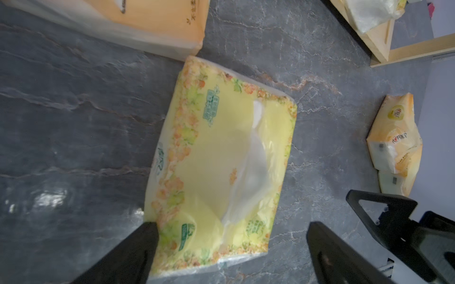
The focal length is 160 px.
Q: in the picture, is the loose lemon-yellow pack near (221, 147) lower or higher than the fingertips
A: Higher.
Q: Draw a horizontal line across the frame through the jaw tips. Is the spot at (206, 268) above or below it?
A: Below.
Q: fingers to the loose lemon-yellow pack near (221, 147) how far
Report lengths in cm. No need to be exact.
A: 5 centimetres.
